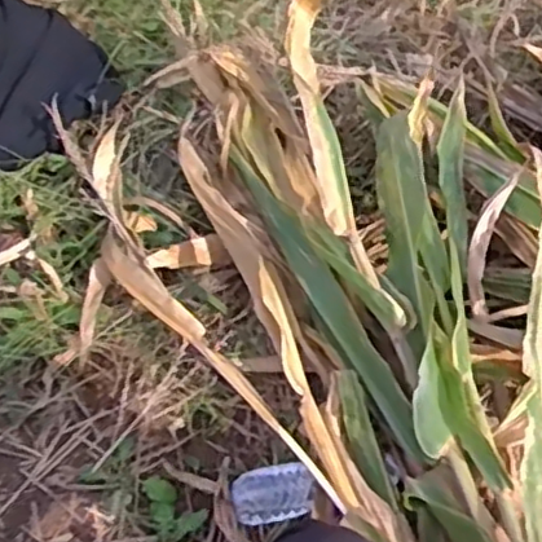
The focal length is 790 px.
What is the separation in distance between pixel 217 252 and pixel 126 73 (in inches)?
19.18

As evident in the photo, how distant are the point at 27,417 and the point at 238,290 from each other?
33.0 cm

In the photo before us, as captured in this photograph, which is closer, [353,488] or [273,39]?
[353,488]

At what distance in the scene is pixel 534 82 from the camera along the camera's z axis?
140.0cm

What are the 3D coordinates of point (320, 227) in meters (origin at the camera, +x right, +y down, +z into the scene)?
(0.065, -0.058, 1.033)

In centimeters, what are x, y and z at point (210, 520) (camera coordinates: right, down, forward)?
(-7.3, 30.5, 98.1)

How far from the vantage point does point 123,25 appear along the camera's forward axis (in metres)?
1.584

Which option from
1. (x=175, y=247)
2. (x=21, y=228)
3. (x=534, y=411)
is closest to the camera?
(x=534, y=411)

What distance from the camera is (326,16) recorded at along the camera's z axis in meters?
1.571

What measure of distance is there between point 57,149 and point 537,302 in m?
0.768

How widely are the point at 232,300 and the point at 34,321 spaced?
27.6cm

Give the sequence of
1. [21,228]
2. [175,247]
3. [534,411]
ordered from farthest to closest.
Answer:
[21,228], [175,247], [534,411]

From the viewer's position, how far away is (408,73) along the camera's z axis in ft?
4.329

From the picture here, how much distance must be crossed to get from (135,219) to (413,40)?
2.309 ft

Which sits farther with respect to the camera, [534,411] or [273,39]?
[273,39]

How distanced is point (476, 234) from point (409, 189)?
11.1 centimetres

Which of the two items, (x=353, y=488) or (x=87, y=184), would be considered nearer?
(x=353, y=488)

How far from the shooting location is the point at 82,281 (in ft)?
3.898

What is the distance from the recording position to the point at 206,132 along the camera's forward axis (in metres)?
1.164

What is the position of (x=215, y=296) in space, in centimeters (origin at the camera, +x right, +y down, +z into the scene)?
(-7.9, 3.7, 115.3)

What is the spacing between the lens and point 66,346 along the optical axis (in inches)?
43.58

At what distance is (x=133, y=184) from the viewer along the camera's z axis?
47.61 inches

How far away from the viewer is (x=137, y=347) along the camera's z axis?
111.5 centimetres
